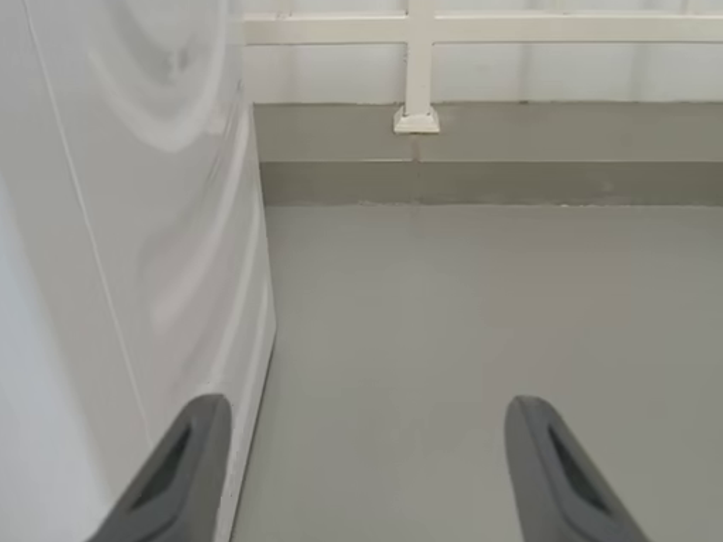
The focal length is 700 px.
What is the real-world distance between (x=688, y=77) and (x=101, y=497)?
1.093 m

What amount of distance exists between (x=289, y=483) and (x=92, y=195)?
37.2 cm

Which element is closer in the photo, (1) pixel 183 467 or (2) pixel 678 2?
(1) pixel 183 467

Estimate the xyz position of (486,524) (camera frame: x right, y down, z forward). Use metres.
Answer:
(0.099, 0.202, 0.547)

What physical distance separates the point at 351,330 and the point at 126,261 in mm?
456

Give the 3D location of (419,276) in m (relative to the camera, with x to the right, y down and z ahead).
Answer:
(0.071, 0.008, 0.847)

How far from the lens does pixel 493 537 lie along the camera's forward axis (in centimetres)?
53.8

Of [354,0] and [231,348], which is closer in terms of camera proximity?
[231,348]

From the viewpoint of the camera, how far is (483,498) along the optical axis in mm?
569

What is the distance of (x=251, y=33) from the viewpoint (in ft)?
3.131

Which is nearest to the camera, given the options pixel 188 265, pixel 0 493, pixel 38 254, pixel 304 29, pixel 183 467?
pixel 183 467

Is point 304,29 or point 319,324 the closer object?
point 319,324

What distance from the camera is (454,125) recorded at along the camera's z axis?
1070 millimetres

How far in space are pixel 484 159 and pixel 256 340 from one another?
0.488m

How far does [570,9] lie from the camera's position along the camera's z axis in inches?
40.15

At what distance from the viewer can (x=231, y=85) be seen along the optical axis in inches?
20.84

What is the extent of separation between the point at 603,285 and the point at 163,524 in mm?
807

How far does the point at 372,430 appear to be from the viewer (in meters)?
0.637

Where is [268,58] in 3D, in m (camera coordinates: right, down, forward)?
(-0.143, -0.325, 1.079)

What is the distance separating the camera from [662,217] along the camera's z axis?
947 millimetres

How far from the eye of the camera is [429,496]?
0.573 metres

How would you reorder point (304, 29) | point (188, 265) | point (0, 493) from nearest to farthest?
point (0, 493), point (188, 265), point (304, 29)

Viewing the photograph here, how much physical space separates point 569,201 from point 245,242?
563 mm
